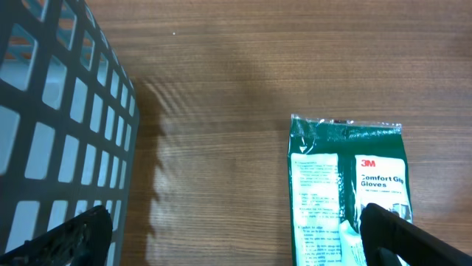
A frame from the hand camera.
Please indicate whether the robot's gripper is to the left or right of the packet in the image.
(A) right
(B) left
B
Toward the packet: must the dark grid-walled basket at (69, 114) shift left or right in the frame?
(A) left
(B) right
B
Can you tell me whether moving the gripper 0.12 m forward would bring its fingertips beyond the dark grid-walled basket at (69, 114)?
(A) No
(B) Yes
B
If the dark grid-walled basket at (69, 114) were slid to the packet, which way would it move in the image, down or up?
(A) down
(B) up
A
